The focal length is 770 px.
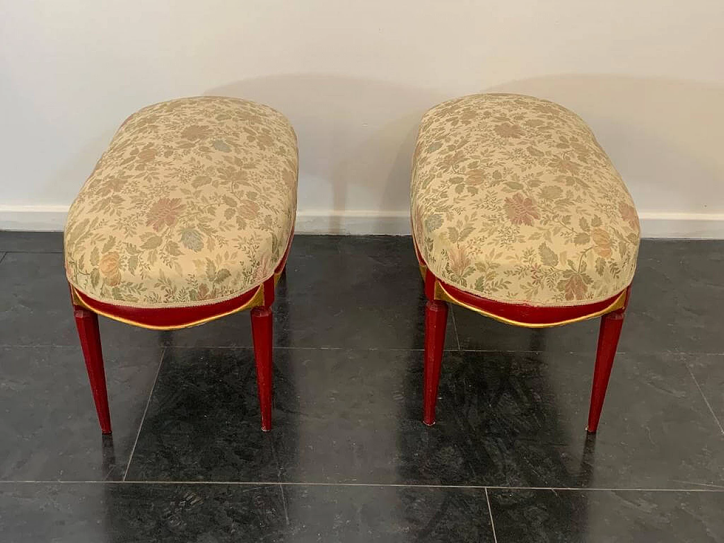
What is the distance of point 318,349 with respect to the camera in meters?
1.76

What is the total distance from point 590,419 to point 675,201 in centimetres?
88

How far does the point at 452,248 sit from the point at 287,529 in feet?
1.89

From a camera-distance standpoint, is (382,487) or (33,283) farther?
(33,283)

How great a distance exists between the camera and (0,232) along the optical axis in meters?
2.16

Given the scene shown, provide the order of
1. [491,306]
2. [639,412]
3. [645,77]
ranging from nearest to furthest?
1. [491,306]
2. [639,412]
3. [645,77]

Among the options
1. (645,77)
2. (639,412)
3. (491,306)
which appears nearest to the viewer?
(491,306)

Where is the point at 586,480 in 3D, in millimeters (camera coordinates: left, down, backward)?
(-427, 398, -1462)

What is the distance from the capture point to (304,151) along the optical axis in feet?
6.70

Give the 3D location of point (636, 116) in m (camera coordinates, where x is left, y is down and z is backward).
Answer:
(-0.72, -0.40, -2.01)

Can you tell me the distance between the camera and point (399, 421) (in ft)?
5.18

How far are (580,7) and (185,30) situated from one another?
3.12ft

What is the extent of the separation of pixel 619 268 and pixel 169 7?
47.7 inches

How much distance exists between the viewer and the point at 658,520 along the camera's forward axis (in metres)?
1.39

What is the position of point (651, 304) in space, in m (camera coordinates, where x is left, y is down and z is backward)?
(-0.73, 0.08, -1.93)

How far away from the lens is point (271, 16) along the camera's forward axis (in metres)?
1.84

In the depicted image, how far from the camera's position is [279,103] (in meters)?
1.97

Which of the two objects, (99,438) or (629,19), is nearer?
(99,438)

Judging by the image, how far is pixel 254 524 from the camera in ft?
4.50

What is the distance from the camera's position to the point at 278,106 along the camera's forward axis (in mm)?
1972

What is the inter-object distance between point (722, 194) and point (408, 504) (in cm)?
134

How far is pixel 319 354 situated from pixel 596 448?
2.05 ft

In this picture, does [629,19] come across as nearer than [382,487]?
No
